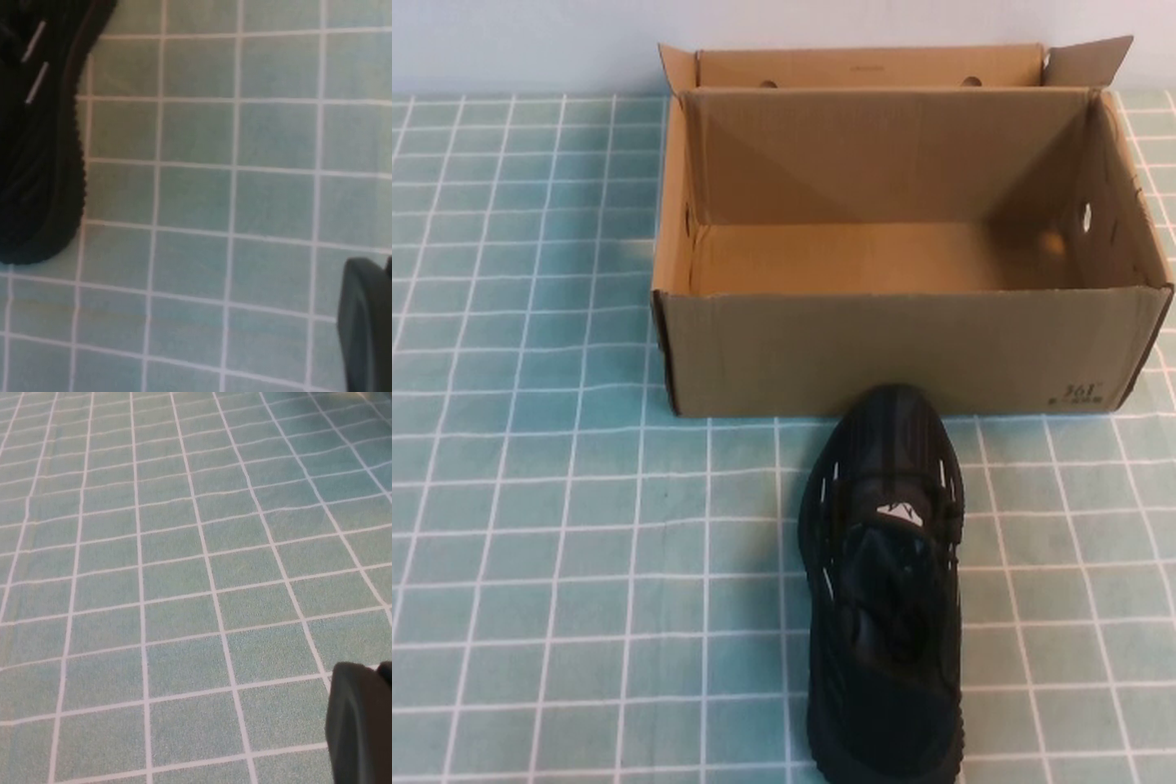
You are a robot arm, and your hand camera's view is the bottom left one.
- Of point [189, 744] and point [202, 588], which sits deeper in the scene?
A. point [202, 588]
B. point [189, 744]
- A.
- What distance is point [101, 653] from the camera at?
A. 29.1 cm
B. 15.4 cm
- A.
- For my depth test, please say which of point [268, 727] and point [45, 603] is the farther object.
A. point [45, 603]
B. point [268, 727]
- A.
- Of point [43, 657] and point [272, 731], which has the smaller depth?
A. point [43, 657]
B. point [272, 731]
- B.
